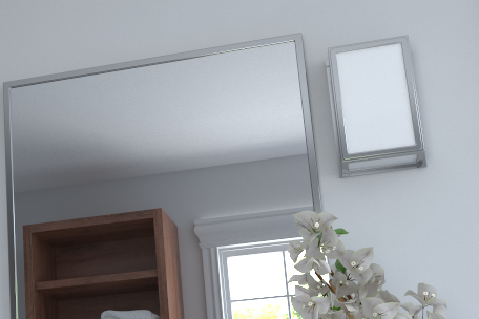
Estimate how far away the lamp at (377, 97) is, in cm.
193.0
